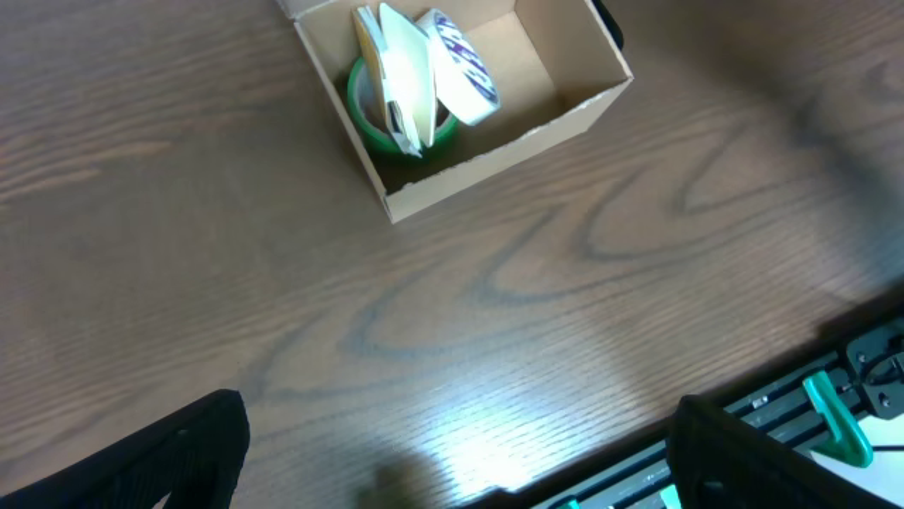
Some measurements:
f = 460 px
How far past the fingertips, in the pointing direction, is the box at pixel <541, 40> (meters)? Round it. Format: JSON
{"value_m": 0.37}

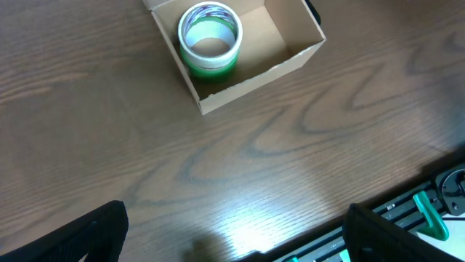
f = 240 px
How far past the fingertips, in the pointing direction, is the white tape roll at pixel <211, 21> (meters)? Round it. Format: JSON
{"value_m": 0.32}

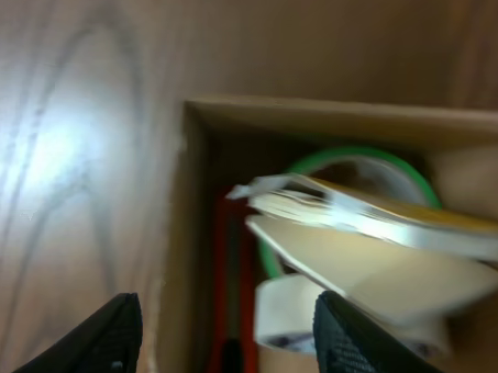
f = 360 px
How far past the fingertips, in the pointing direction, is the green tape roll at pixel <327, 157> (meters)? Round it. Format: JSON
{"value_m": 0.09}

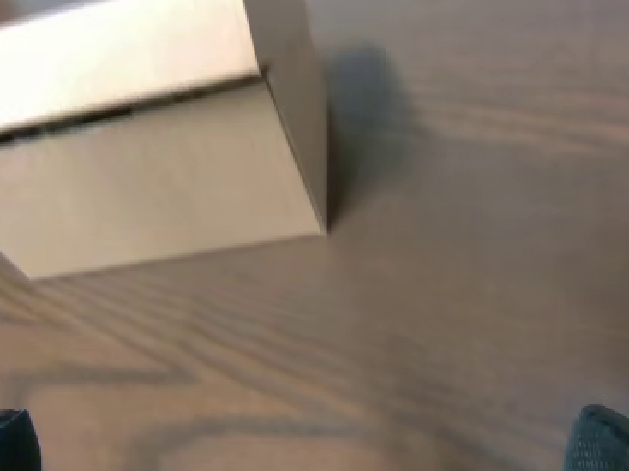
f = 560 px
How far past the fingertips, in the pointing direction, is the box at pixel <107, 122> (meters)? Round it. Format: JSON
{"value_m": 0.18}

